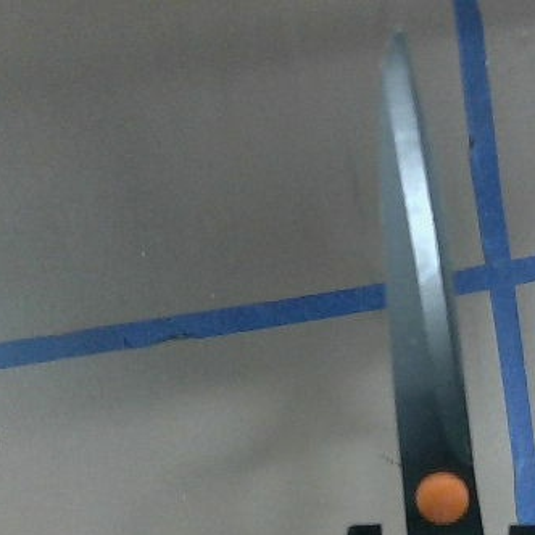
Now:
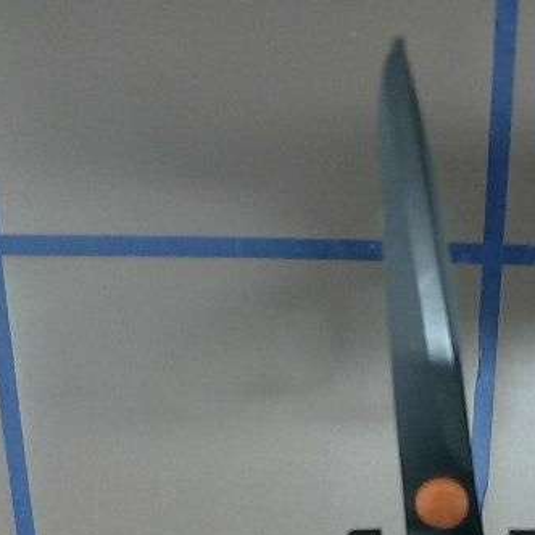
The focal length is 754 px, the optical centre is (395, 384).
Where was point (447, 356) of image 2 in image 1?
moved
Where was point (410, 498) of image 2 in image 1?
moved
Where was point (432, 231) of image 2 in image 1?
moved
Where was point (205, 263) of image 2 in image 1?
out of view
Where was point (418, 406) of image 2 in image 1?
moved
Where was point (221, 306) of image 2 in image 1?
out of view
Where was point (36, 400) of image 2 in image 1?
out of view
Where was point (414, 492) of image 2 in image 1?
moved
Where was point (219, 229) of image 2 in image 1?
out of view
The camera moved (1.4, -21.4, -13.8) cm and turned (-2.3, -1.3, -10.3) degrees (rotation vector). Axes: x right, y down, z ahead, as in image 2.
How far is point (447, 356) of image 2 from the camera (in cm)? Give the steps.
Match in image 1: it moved, so can't triangulate
Depth by eye ≈ 14.7 cm
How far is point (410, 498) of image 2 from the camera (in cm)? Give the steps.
Match in image 1: it moved, so can't triangulate
Depth by eye ≈ 15.6 cm
